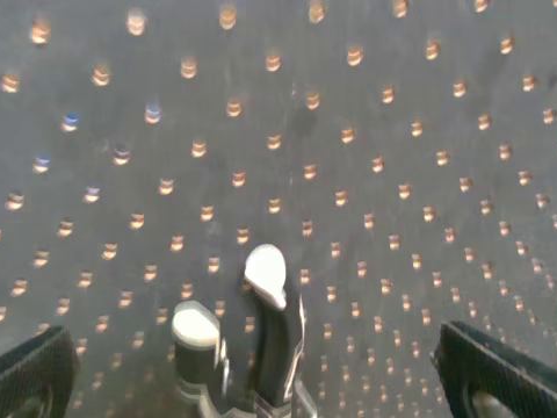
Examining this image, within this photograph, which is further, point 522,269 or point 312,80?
point 522,269

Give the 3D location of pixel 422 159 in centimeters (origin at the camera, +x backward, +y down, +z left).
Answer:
(-14.6, -1.9, -5.4)

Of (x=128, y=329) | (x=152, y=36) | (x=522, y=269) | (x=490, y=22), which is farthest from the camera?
(x=522, y=269)

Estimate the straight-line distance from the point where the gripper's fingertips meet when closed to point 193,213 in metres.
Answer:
0.060

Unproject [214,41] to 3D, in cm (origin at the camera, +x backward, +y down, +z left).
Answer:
(-10.9, -4.9, 1.9)

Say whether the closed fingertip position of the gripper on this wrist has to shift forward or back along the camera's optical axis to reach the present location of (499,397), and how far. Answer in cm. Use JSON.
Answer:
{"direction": "back", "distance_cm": 2.4}

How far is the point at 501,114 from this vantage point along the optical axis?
14.3 cm

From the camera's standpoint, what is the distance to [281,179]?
0.138m

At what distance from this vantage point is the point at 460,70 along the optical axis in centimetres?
13.1

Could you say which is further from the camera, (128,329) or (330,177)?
(128,329)

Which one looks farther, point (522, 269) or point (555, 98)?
point (522, 269)

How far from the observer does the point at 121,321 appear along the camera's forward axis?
0.526 ft

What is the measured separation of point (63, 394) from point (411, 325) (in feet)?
0.543

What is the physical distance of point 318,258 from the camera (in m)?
0.163

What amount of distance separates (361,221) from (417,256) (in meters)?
0.037

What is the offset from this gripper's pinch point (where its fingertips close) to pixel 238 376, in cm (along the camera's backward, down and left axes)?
(-10.1, 5.3, 1.3)

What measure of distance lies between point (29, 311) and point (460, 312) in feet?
0.671

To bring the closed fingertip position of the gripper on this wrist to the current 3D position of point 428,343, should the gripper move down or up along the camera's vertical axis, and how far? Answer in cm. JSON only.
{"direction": "down", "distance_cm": 3.7}

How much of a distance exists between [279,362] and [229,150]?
0.097 m

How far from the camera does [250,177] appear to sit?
0.135m

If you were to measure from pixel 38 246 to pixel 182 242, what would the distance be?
0.053 meters

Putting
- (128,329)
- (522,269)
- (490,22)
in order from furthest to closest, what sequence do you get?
1. (522,269)
2. (128,329)
3. (490,22)

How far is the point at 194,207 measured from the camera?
0.137 m

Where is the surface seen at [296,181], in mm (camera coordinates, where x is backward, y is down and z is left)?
(-140, -10, -6)

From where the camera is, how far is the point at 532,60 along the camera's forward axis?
0.135 meters

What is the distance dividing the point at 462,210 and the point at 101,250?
0.147 metres

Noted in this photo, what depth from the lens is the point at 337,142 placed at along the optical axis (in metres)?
0.135
